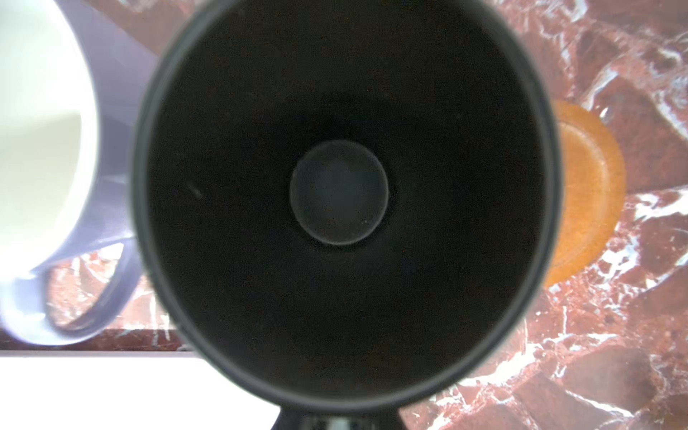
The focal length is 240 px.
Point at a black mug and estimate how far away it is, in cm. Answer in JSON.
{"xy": [347, 178], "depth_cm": 14.5}
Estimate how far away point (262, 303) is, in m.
0.077
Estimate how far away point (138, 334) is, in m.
0.170
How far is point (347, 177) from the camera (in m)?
0.145
